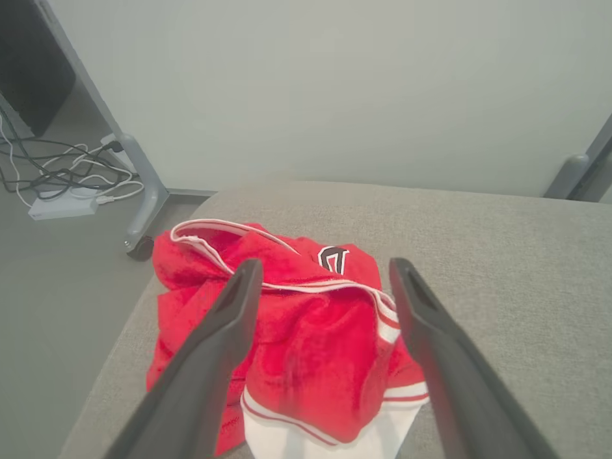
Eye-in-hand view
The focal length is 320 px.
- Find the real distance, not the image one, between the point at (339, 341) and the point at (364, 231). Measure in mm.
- approx. 178 mm
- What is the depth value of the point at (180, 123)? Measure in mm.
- approx. 702 mm
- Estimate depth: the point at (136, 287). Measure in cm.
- approx. 79.5 cm
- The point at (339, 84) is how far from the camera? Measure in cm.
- approx. 56.5 cm
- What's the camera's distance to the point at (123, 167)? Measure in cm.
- approx. 111.3 cm
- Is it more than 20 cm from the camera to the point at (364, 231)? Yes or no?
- yes
